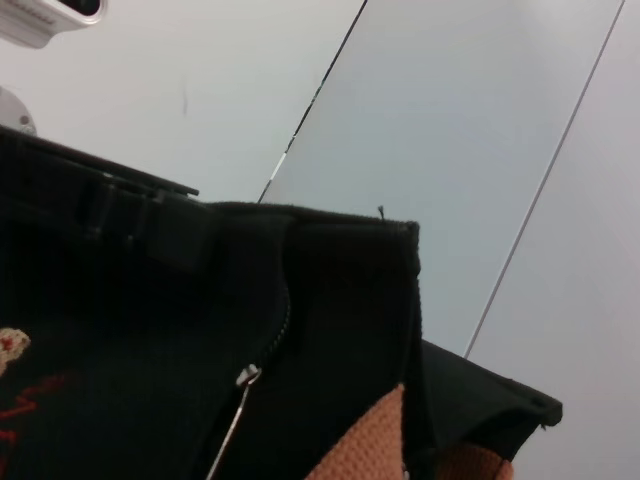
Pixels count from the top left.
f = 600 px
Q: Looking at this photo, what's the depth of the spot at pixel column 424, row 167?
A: 68.7 cm
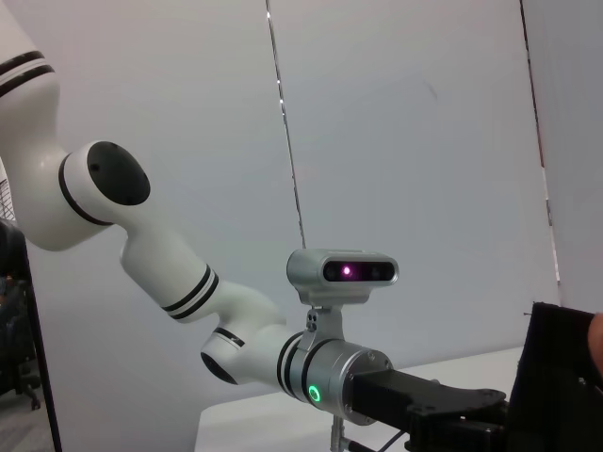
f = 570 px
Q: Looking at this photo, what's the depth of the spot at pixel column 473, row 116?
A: 90.4 cm
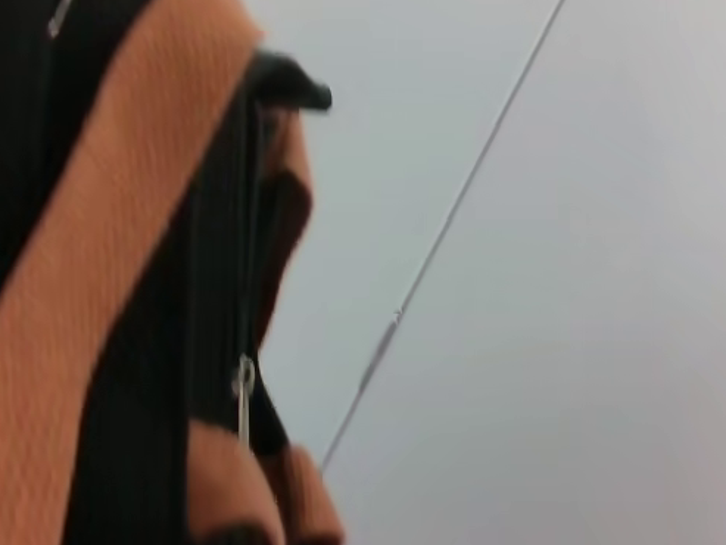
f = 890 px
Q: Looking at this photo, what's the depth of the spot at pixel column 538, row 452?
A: 50.8 cm
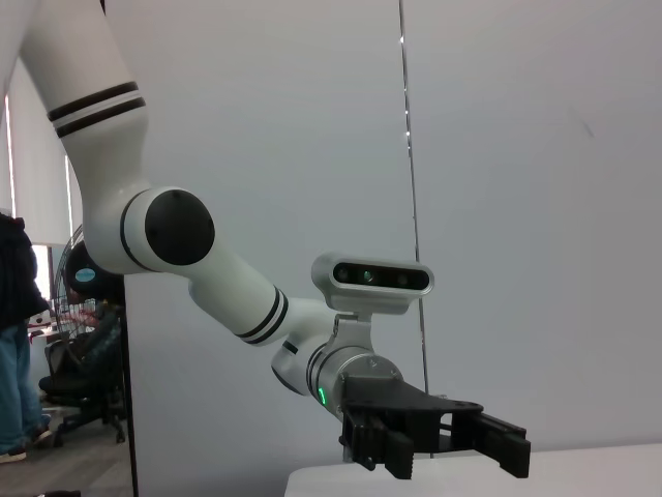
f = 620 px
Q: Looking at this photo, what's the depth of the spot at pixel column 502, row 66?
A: 83.5 cm
